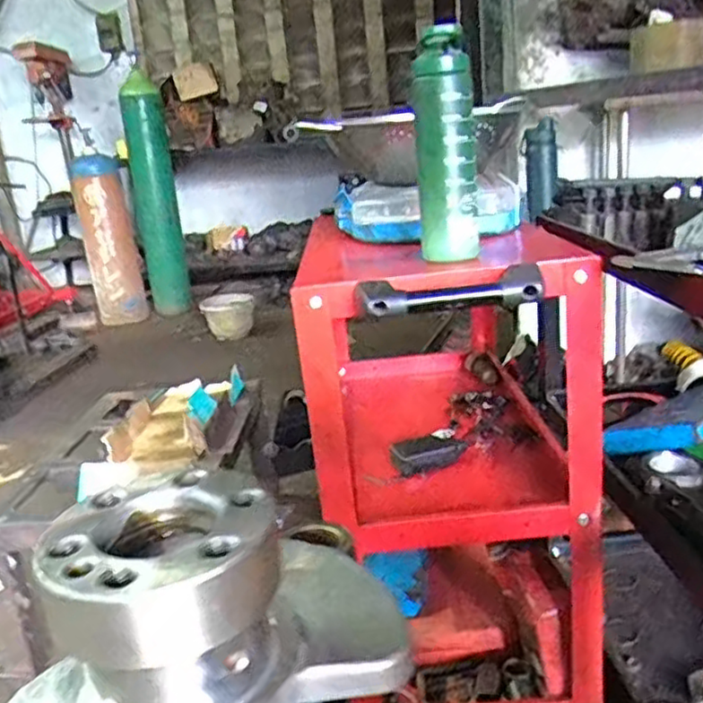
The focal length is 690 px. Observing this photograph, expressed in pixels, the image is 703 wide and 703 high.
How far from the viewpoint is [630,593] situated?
1.20 m

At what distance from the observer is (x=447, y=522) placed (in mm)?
845

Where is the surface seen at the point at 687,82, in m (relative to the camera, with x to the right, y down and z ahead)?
(0.654, -0.523, 1.354)

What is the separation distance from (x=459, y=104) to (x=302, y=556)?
59.8 cm

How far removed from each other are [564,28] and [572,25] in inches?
0.75

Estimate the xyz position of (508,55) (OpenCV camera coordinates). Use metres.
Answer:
(0.403, -0.760, 1.781)

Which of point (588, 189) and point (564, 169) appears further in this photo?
point (564, 169)

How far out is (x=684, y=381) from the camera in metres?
1.21

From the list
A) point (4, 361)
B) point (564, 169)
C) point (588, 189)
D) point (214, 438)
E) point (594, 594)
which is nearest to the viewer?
point (594, 594)

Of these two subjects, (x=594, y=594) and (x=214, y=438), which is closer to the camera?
(x=594, y=594)

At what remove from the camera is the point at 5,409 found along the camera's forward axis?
2386 mm

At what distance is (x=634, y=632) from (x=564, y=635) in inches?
9.70

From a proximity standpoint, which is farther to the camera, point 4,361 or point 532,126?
point 4,361

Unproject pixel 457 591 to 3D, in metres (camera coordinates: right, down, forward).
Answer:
(0.171, 0.386, 1.118)

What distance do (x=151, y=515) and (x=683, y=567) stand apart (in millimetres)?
662

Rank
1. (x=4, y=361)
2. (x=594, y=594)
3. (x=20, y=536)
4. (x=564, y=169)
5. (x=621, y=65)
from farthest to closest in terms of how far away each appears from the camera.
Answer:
(x=4, y=361)
(x=564, y=169)
(x=621, y=65)
(x=20, y=536)
(x=594, y=594)

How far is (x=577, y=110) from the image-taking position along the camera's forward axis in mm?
1648

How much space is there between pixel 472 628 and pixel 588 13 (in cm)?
127.1

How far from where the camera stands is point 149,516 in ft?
0.84

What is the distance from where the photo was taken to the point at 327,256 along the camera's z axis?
1.08 m

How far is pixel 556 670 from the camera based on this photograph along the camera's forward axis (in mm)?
952

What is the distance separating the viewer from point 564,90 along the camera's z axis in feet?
5.46

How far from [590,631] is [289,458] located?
52.3 cm
